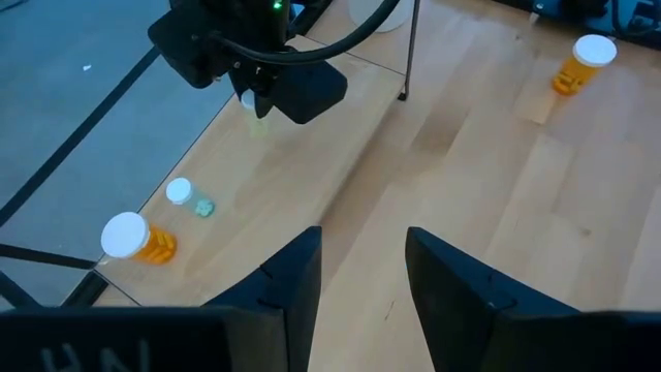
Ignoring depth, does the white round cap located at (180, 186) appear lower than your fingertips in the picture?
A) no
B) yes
A)
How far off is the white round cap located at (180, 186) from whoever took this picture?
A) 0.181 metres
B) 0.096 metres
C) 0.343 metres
C)
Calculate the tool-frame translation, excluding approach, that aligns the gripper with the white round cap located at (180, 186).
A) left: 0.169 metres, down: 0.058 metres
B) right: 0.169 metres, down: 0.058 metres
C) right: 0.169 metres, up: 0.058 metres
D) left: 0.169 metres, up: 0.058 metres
A)
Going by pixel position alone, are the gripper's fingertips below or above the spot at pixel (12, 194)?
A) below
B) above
A)
